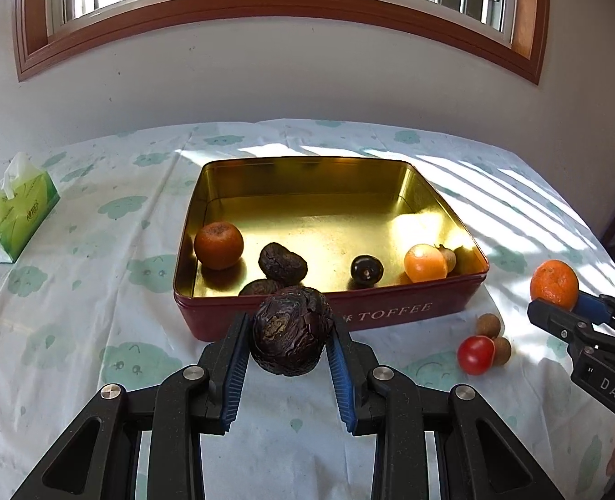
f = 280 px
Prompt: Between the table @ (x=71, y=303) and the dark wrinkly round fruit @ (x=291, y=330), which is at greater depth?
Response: The table

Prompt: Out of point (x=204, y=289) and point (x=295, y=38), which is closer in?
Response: Point (x=204, y=289)

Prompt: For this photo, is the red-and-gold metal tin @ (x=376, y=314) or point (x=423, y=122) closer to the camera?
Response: The red-and-gold metal tin @ (x=376, y=314)

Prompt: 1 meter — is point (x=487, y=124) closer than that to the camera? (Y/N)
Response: Y

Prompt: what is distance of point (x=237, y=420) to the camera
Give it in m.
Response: About 0.147 meters

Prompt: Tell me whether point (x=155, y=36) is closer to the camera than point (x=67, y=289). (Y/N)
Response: N

